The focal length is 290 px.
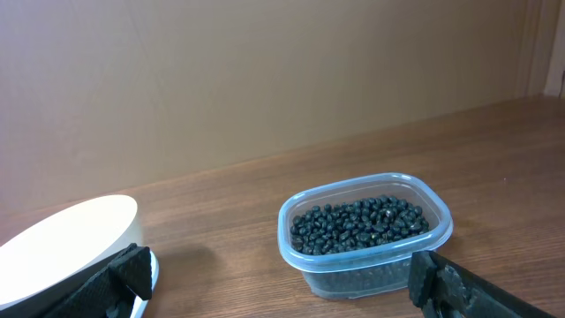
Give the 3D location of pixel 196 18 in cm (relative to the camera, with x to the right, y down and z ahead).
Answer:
(-15.0, -25.1, 51.3)

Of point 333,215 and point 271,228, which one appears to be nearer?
point 333,215

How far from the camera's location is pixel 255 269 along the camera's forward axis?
349 millimetres

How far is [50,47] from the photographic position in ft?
1.731

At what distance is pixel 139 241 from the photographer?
32.9 cm

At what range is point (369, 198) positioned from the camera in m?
0.335

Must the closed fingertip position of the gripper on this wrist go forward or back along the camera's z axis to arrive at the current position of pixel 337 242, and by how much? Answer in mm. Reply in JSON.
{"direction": "forward", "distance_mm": 196}

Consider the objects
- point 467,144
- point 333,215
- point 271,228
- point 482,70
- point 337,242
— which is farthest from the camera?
point 482,70

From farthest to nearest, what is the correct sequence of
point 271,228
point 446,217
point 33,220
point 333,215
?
point 33,220 → point 271,228 → point 333,215 → point 446,217

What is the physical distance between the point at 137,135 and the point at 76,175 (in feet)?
0.617

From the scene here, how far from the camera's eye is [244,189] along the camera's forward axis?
1.740 feet

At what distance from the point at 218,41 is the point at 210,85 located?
3.29 inches

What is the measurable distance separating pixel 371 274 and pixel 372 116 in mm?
418

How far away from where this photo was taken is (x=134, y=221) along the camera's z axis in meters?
0.321

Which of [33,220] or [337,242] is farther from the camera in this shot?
[33,220]

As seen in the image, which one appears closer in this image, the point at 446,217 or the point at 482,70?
the point at 446,217

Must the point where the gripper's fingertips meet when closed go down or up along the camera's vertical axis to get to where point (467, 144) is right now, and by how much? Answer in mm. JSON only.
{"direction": "up", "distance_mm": 59}

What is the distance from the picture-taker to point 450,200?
0.375 m

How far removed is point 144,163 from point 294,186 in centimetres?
36.2

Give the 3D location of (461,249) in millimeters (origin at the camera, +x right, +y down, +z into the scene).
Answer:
(195, 98, 304)

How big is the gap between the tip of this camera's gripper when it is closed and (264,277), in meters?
0.262

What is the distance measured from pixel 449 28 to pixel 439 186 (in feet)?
1.062

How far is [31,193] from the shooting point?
0.670 metres

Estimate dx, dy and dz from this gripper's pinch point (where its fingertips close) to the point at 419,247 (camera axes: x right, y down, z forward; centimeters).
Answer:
(11.6, 3.9, 14.0)

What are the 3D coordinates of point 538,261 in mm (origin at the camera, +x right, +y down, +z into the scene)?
(249, 99, 273)

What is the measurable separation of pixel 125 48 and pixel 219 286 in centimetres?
46.1

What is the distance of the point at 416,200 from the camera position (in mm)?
310
